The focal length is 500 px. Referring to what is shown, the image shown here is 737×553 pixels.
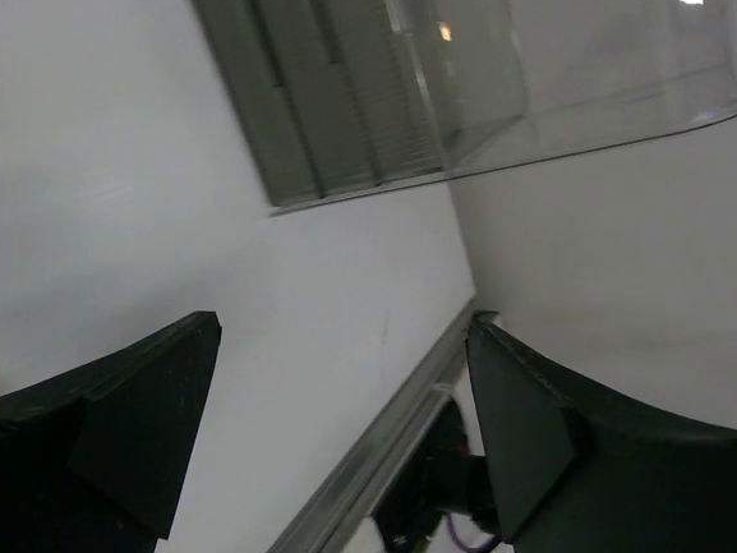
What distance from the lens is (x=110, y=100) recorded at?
305 mm

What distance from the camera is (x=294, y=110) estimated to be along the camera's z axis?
0.364 metres

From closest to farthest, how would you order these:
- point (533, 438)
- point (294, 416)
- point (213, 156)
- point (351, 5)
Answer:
1. point (533, 438)
2. point (351, 5)
3. point (213, 156)
4. point (294, 416)

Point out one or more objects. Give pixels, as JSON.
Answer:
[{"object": "tall clear plastic box", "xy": [487, 63]}]

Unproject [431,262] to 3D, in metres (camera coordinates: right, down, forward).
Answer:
(0.078, -0.018, 0.630)

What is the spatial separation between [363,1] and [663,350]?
0.596 m

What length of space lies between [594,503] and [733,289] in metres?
0.668

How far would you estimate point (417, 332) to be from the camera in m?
0.589

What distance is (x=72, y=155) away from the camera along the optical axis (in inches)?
11.16

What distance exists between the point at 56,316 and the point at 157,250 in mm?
74

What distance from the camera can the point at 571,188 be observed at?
2.128ft

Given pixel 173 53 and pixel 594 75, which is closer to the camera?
pixel 173 53

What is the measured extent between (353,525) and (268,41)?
415 mm

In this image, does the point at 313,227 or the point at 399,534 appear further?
the point at 399,534

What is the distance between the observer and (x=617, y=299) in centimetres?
67.6

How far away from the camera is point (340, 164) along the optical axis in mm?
361

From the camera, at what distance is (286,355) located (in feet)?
1.354

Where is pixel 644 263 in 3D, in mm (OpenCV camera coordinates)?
(351, -16, 640)
